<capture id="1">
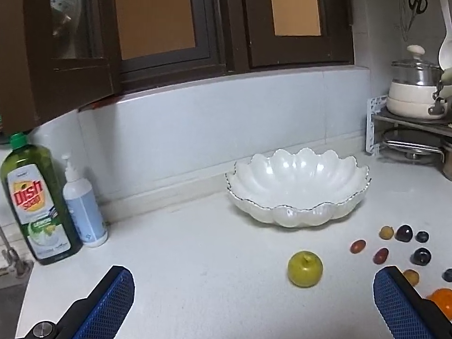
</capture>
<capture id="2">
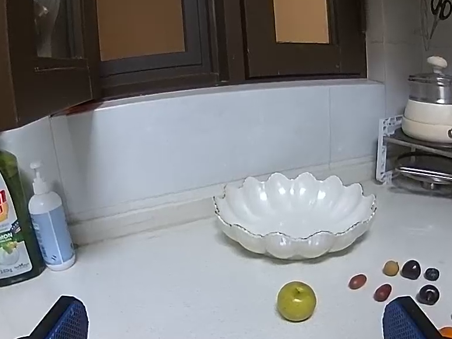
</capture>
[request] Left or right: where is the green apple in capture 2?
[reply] right
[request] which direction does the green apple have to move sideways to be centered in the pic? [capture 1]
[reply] left
